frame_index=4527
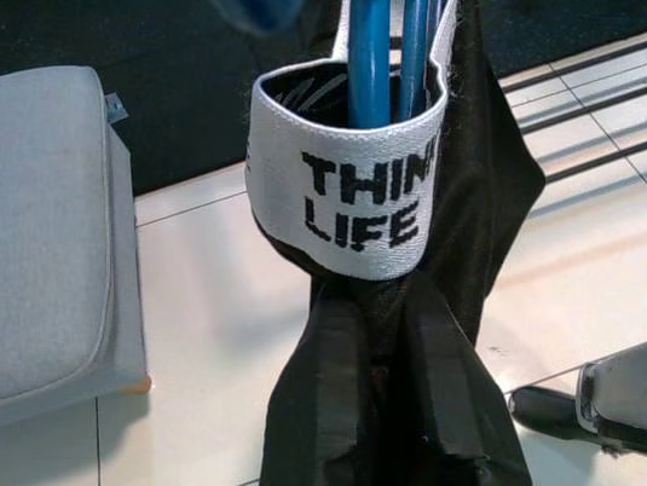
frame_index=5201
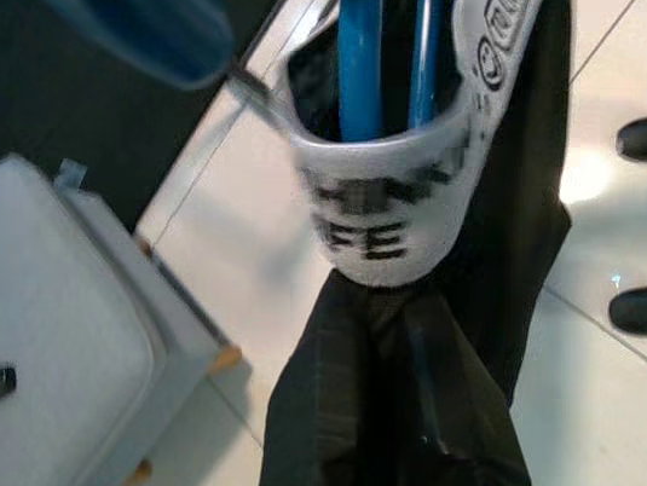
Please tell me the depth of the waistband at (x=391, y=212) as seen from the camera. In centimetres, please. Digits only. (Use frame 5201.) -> 7.0
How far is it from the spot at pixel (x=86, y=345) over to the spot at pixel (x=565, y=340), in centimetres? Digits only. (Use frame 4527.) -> 67.7
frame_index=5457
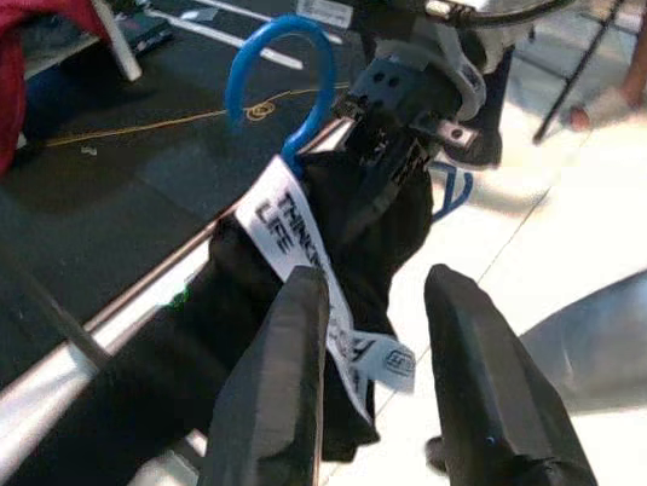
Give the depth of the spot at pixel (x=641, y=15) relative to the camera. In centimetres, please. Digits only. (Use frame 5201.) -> 68.5
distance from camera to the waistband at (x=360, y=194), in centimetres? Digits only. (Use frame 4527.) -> 7.3
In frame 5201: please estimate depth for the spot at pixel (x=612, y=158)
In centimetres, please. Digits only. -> 68.4
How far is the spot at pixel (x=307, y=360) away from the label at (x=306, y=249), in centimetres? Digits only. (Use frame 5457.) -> 20.3
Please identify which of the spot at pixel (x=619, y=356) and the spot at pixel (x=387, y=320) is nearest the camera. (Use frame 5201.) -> spot at pixel (x=387, y=320)
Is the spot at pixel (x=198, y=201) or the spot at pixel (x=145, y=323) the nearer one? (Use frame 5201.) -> spot at pixel (x=145, y=323)
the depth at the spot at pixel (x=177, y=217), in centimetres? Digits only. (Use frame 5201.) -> 103.8
